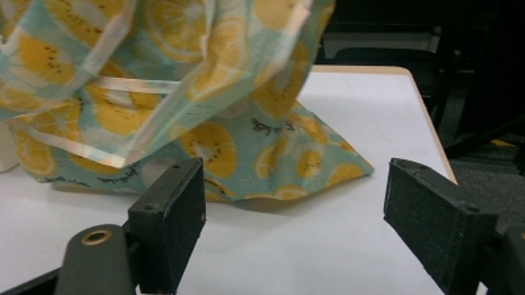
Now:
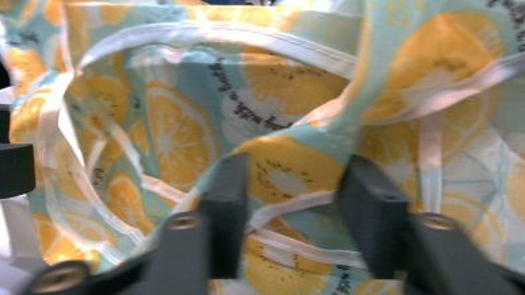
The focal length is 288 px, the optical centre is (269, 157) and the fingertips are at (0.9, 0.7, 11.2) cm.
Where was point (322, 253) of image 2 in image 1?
[147, 84]
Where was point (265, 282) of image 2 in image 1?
[112, 121]
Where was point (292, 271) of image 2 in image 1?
[134, 112]
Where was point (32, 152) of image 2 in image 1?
out of view
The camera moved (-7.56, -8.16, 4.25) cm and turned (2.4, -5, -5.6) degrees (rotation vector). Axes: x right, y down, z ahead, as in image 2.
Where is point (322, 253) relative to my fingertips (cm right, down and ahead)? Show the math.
Match in image 1: (147, 84)
Lens distortion: small
With the camera's turn undone = (147, 84) rotated by (-2.4, 5, 5.6) degrees = (183, 89)
Shift in y = 89 - 253 = -164 px
Pixels from centre = 89 - 157 = -68 px
Depth = (focal length * move down - pixels from centre * move ahead) / shift = (288 * (-8.16) - (-68) * 4.25) / (-164) = (-2350.08 - (-289)) / (-164) = -2061.08 / (-164) = 12.6 cm
Right of the camera = (x - centre x) * depth / focal length = (322 - 269) * 12.6 / 288 = 2.3 cm
Down from the camera = (y - centre y) * depth / focal length = (253 - 157) * 12.6 / 288 = 4.2 cm
Offset = (right, down, depth) - fingertips = (2.3, 4.2, 12.6) - (0.9, 0.7, 11.2) = (1.4, 3.5, 1.4) cm
Is that point where the fingertips would close? no
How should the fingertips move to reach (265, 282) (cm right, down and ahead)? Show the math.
Match in image 1: (112, 121)
Lens distortion: small
With the camera's turn undone = (112, 121) rotated by (-2.4, 5, 5.6) degrees = (147, 121)
Shift in y = 121 - 282 = -161 px
Pixels from centre = 121 - 157 = -36 px
Depth = (focal length * move down - pixels from centre * move ahead) / shift = (288 * (-8.16) - (-36) * 4.25) / (-161) = (-2350.08 - (-153)) / (-161) = -2197.08 / (-161) = 13.6 cm
Right of the camera = (x - centre x) * depth / focal length = (265 - 269) * 13.6 / 288 = -0.2 cm
Down from the camera = (y - centre y) * depth / focal length = (282 - 157) * 13.6 / 288 = 5.9 cm
Offset = (right, down, depth) - fingertips = (-0.2, 5.9, 13.6) - (0.9, 0.7, 11.2) = (-1.1, 5.2, 2.4) cm
Is that point where the fingertips would close? no
